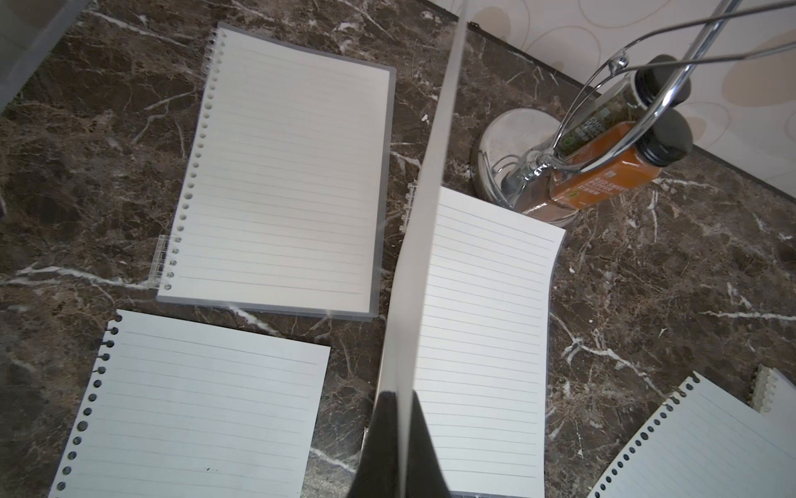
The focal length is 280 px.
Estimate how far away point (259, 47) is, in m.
0.291
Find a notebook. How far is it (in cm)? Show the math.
Pixel: (195, 421)
Edges: (81, 402), (309, 444)
Span in pixels = √((309 − 81)² + (444 − 402)²) = 232 px
Actual span ≈ 17.6 cm
Distance = focal length × actual span / span in pixels = 280 × 17.6 / 232 = 21.2 cm
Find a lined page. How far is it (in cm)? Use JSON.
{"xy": [482, 351], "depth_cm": 28.5}
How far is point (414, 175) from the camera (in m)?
0.307
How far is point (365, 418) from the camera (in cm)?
25.1
